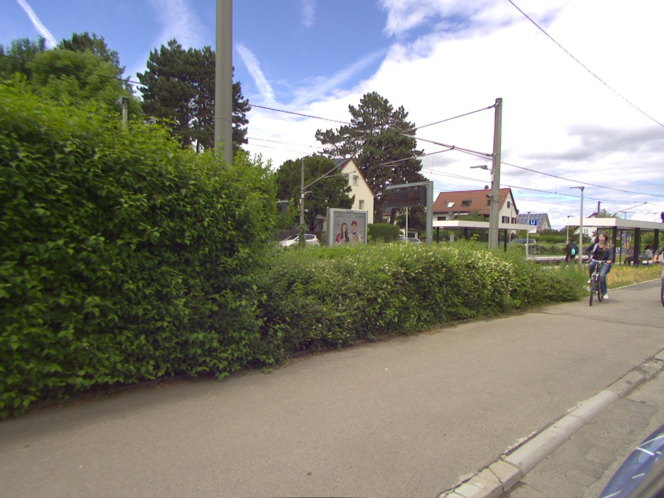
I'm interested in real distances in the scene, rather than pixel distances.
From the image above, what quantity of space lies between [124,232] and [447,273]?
18.6ft

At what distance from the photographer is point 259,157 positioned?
23.4ft

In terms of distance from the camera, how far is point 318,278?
595 centimetres

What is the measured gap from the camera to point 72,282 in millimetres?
3499

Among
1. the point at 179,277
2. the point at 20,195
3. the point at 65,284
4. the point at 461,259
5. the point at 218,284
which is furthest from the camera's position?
the point at 461,259

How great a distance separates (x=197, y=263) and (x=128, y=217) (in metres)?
0.93

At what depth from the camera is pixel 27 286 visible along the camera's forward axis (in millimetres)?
3169

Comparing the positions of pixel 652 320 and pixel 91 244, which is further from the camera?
pixel 652 320

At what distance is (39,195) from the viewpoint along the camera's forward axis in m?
3.21

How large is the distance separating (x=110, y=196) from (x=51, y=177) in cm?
45

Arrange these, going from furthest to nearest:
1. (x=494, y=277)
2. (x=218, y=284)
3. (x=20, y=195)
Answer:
1. (x=494, y=277)
2. (x=218, y=284)
3. (x=20, y=195)

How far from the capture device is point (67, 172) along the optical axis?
3.36 metres

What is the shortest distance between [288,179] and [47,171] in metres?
33.7

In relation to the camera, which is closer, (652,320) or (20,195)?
(20,195)

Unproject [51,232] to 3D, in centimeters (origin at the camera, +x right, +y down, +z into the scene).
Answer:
(-231, -13, 332)

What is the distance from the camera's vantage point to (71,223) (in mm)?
3433

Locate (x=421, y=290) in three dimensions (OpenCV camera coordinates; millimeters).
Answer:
(1546, 687, 7220)

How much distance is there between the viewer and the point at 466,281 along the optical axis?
784 centimetres

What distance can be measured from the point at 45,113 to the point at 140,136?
76 centimetres

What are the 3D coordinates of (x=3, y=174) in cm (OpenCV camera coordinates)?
(-245, -54, 300)

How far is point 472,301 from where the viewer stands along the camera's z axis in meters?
8.24

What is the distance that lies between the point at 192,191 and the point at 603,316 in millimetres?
8412

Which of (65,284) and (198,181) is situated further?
(198,181)
